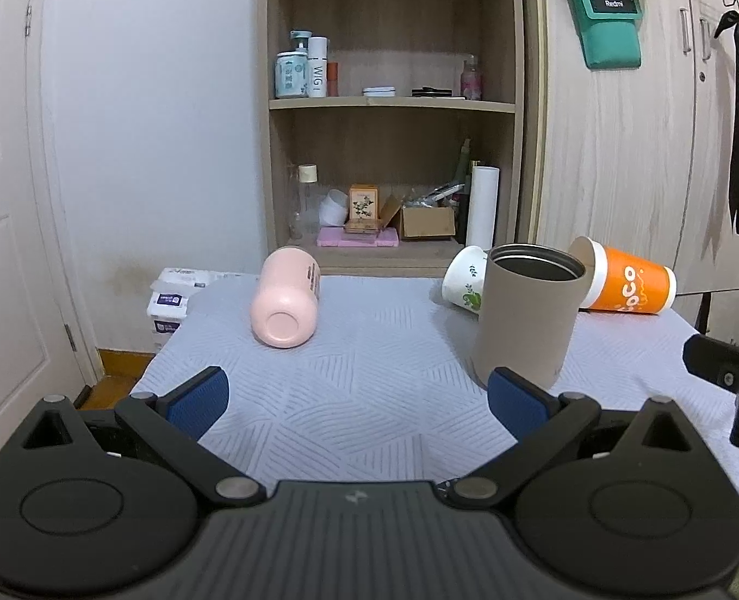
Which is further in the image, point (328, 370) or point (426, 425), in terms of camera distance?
point (328, 370)

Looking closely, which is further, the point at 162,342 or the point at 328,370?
the point at 162,342

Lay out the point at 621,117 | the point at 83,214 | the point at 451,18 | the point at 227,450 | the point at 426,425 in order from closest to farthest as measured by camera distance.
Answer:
the point at 227,450 < the point at 426,425 < the point at 621,117 < the point at 451,18 < the point at 83,214

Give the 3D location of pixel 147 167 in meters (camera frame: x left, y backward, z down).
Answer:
(0.652, -1.017, -0.384)

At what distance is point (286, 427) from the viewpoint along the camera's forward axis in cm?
26.2

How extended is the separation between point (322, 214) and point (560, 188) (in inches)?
20.90

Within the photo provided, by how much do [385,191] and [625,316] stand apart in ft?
2.321

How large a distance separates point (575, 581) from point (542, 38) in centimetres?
76.0

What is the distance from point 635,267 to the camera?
381mm

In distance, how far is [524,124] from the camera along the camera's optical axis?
0.673 metres

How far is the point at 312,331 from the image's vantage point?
0.349 meters

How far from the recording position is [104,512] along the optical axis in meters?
0.048

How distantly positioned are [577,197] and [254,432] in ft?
2.227

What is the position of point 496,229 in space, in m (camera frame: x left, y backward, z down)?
(-0.272, -0.826, -0.147)

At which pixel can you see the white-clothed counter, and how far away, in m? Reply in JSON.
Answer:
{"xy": [376, 402], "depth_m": 0.290}

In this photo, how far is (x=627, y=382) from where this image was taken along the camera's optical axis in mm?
301

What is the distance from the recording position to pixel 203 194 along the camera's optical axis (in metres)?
1.061

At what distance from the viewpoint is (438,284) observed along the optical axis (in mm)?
483
